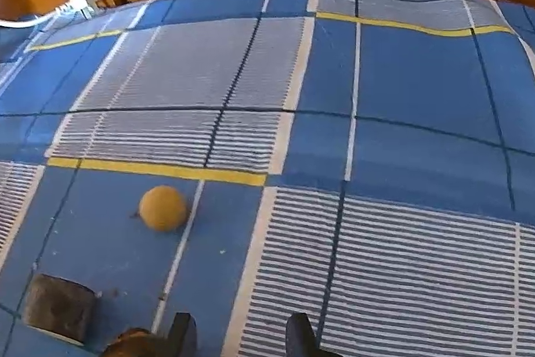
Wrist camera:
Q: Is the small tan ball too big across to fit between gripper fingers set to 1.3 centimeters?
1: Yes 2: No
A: 1
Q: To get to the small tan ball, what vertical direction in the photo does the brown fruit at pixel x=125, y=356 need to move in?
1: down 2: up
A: 2
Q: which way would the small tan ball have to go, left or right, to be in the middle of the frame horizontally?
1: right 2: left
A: 1
